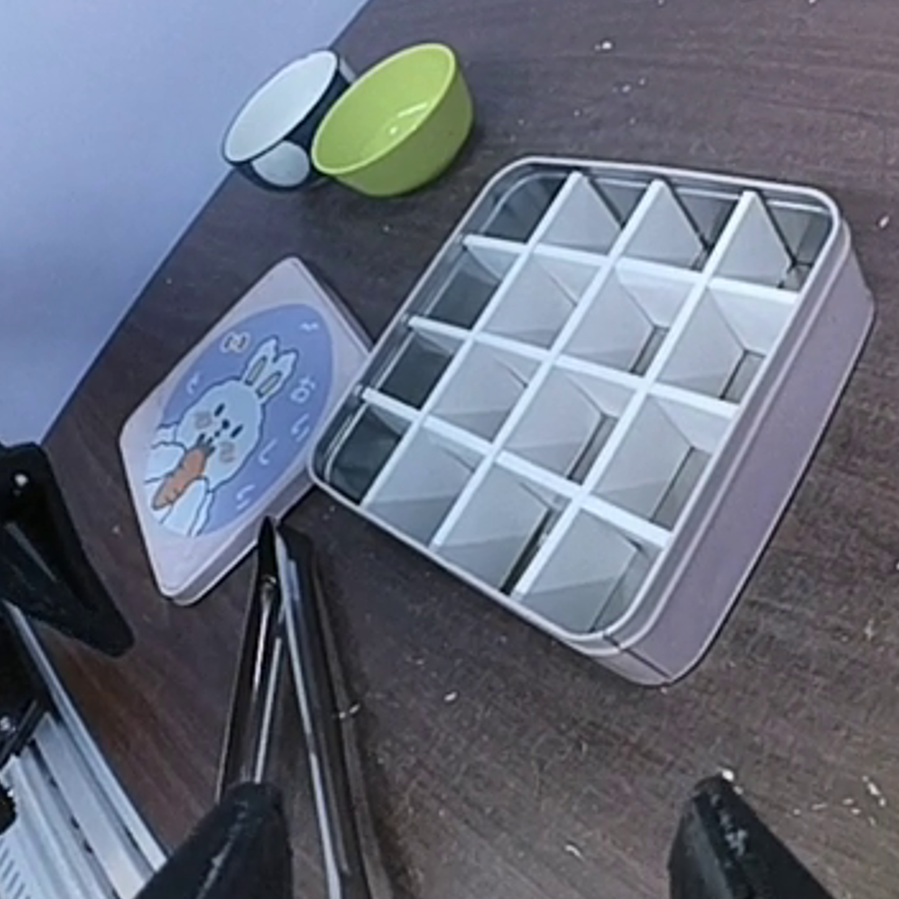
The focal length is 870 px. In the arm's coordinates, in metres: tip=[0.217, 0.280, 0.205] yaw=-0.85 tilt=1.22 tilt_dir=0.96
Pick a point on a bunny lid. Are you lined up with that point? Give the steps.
Bunny lid: pixel (220, 440)
Where the gripper would land if lowered vertically: (825, 894)
Offset right in the picture ~ -0.294 m
Offset up in the picture ~ 0.289 m
Picture right, in the arm's axes = (cos(yaw), sin(yaw)) = (cos(-0.85), sin(-0.85)) = (0.660, -0.751)
Picture up, in the arm's axes = (-sin(yaw), cos(yaw)) = (0.751, 0.660)
Move = offset right * picture right + offset up * picture up = -0.294 * (0.660, -0.751) + 0.289 * (0.751, 0.660) = (0.023, 0.412) m
Target = tip + move = (0.217, 0.280) + (0.023, 0.412) = (0.240, 0.692) m
Distance to move = sqrt(0.023**2 + 0.412**2) = 0.413 m
Lined up (within 0.02 m)? 0.413 >= 0.02, so no
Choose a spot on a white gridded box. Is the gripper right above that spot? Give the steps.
White gridded box: pixel (588, 409)
Where the gripper would land if lowered vertically: (825, 894)
Offset right in the picture ~ -0.047 m
Offset up in the picture ~ 0.190 m
Picture right, in the arm's axes = (cos(yaw), sin(yaw)) = (cos(-0.85), sin(-0.85)) = (0.660, -0.751)
Picture up, in the arm's axes = (-sin(yaw), cos(yaw)) = (0.751, 0.660)
Move = offset right * picture right + offset up * picture up = -0.047 * (0.660, -0.751) + 0.190 * (0.751, 0.660) = (0.112, 0.161) m
Target = tip + move = (0.217, 0.280) + (0.112, 0.161) = (0.329, 0.441) m
Distance to move = sqrt(0.112**2 + 0.161**2) = 0.196 m
Lined up (within 0.02 m)? 0.196 >= 0.02, so no
